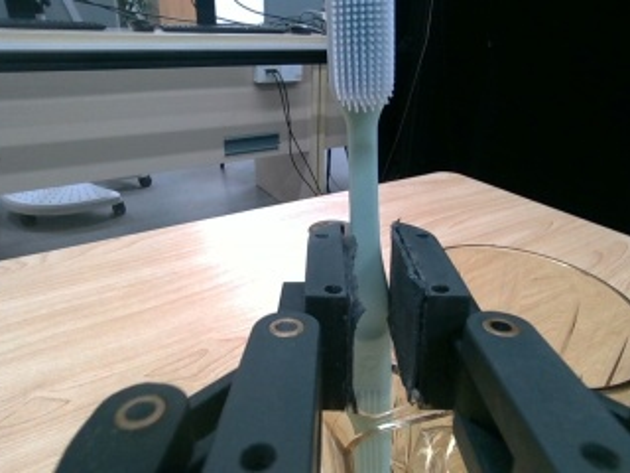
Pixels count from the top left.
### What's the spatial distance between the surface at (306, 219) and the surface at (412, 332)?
About 0.36 m apart.

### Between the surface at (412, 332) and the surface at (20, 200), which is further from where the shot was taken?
The more distant is the surface at (20, 200).

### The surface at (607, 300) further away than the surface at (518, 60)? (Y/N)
N

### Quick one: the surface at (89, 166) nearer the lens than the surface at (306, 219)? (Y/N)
N

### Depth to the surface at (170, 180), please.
2.27 m from the camera.

